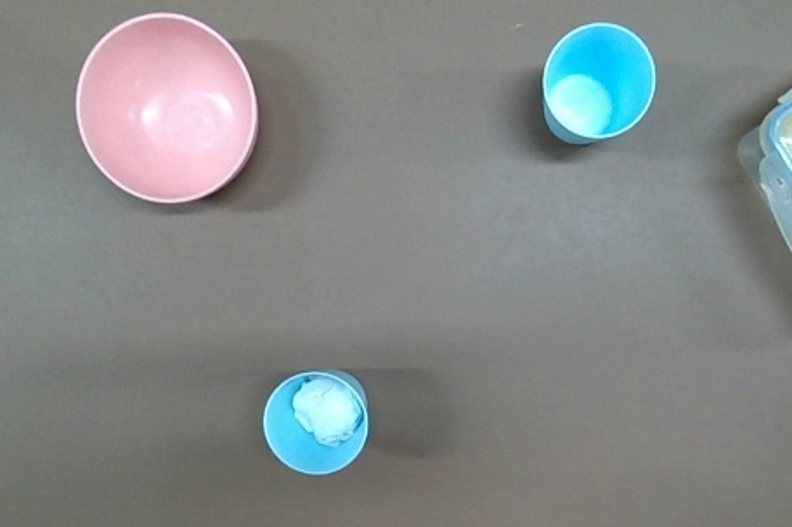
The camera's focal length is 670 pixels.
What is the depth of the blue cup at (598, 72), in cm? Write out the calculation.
Actual size ≈ 8.9 cm
Edge pixels: (594, 23), (604, 139)
Size in the image = √((604 - 594)² + (139 - 23)²) = 116 px
Depth = focal length · actual size / size in the image = 670 · 8.9 / 116 = 51.4 cm
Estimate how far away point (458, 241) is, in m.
0.546
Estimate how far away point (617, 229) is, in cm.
54.1
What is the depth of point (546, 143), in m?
0.534
